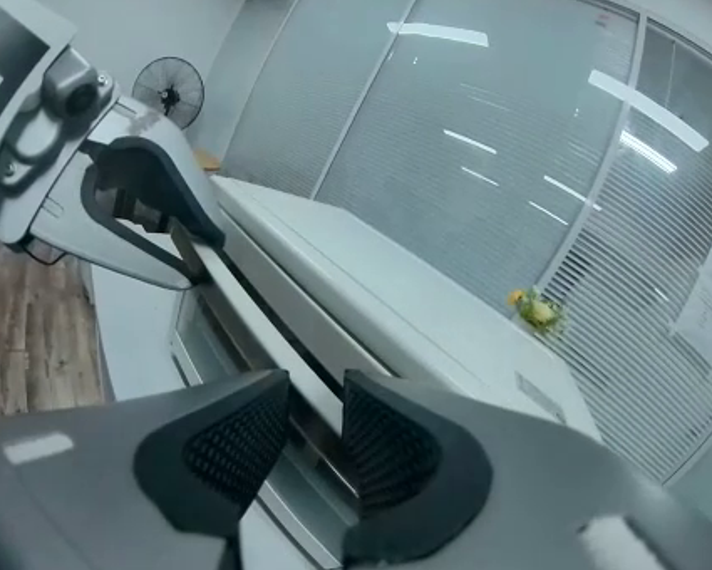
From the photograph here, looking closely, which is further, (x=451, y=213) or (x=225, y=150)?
(x=225, y=150)

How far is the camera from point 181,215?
136 millimetres

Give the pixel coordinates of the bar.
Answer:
(263, 309)

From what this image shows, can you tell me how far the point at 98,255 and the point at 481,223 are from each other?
1053mm

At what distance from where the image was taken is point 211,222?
0.454 feet

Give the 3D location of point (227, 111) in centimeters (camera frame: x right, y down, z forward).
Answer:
(-110.2, -150.5, 170.7)

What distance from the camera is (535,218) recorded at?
816 millimetres

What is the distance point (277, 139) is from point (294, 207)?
1.50 metres

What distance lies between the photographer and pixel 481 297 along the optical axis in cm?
94.5

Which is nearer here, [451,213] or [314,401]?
[314,401]

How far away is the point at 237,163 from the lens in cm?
165.1

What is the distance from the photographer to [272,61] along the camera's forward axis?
54.83 inches

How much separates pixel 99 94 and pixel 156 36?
10.428 ft

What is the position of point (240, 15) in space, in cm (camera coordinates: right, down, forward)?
(-112.6, -281.0, 158.6)

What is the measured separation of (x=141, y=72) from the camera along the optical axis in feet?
4.45

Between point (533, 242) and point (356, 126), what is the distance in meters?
0.96

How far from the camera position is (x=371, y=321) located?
0.14 m
